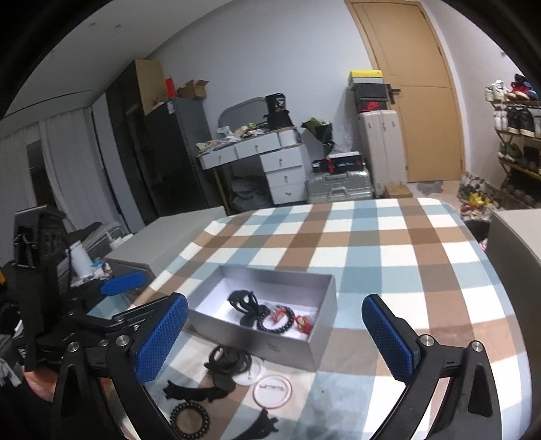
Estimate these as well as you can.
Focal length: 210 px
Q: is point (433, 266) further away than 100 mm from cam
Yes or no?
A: Yes
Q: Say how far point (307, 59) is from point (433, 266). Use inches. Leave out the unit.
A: 84.2
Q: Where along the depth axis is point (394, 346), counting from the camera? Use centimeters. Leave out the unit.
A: 6.6
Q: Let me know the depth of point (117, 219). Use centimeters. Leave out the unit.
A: 256.7
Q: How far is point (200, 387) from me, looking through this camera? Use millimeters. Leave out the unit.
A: 190
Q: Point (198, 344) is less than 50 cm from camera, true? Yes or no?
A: Yes
